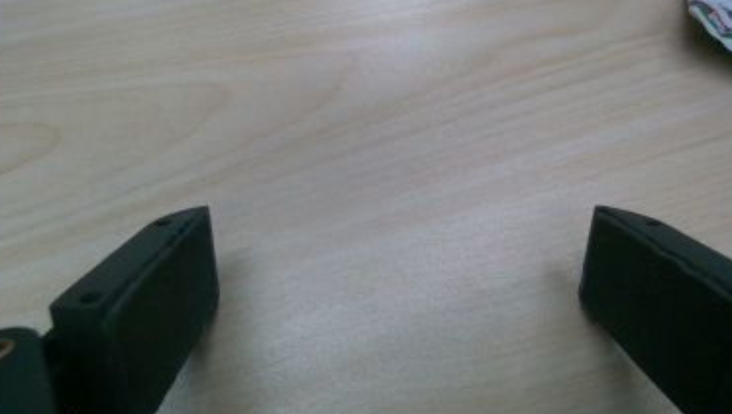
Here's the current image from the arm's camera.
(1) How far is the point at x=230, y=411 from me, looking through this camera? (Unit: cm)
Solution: 9.1
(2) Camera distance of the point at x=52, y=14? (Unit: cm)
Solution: 14.2
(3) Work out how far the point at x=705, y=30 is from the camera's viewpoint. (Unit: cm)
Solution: 14.5
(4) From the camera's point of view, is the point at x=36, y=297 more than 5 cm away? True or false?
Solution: true
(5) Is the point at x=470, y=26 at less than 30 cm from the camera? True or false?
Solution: true
